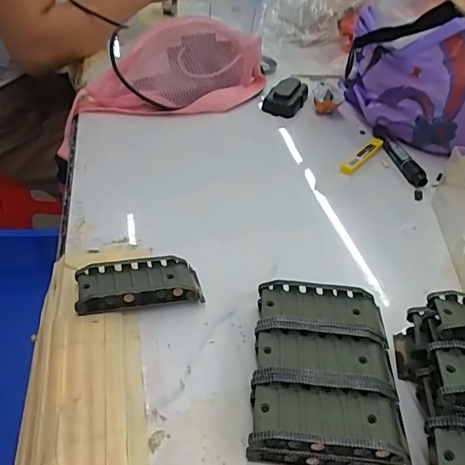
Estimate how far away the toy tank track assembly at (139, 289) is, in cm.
36.8
